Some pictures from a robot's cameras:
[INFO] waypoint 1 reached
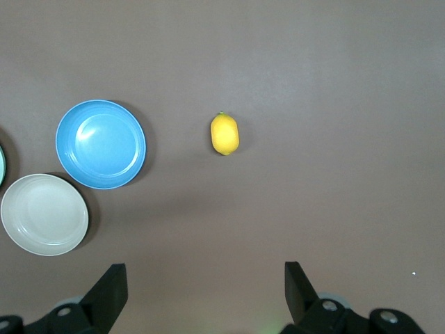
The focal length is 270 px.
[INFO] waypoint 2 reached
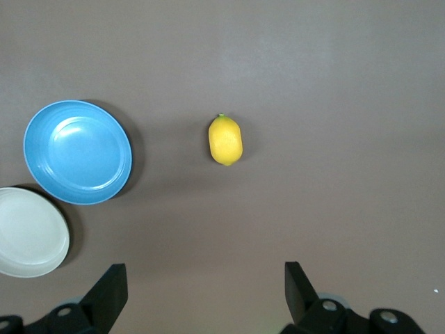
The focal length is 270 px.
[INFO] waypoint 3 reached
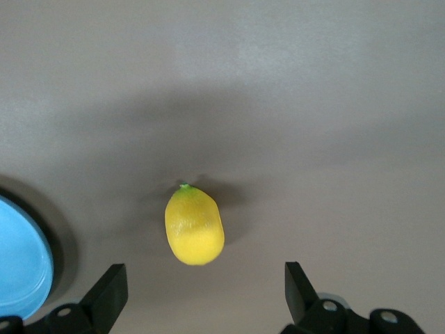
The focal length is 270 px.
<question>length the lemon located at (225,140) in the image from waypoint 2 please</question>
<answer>It measures roughly 95 millimetres.</answer>
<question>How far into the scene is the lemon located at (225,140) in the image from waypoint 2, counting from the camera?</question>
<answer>About 460 millimetres from the camera.</answer>
